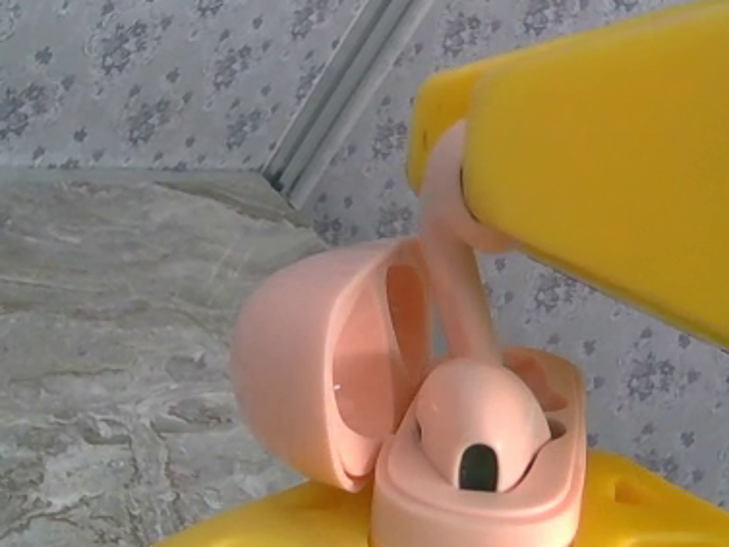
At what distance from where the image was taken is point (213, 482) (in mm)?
444

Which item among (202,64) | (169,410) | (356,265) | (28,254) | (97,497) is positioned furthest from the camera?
(202,64)

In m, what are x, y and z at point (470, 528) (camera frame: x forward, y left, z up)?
(0.066, -0.009, -0.022)

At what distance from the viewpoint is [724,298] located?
0.059 m

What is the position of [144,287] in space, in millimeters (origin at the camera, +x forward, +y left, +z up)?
(543, 149, -8)

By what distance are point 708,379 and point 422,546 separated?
0.638 m

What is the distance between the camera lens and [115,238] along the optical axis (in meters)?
0.571

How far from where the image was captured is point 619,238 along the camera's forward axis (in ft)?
0.209

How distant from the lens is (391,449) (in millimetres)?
75

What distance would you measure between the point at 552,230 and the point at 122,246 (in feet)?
1.750

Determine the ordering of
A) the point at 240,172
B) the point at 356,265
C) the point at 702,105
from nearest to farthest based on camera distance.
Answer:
the point at 702,105
the point at 356,265
the point at 240,172

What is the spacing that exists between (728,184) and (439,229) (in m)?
0.031

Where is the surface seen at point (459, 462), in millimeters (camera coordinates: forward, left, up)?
(70, -9, -17)

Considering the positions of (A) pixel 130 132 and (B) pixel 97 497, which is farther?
(A) pixel 130 132

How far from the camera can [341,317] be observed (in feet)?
0.240

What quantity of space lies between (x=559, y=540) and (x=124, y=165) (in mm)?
665

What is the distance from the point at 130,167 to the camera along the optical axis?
68.3 cm

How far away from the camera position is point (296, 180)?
2.750 feet

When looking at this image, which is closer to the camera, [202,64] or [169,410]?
[169,410]

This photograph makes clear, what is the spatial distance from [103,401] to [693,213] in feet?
1.414

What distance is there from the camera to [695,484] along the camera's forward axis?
646mm

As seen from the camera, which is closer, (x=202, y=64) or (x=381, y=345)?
(x=381, y=345)

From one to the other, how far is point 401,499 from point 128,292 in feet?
1.608
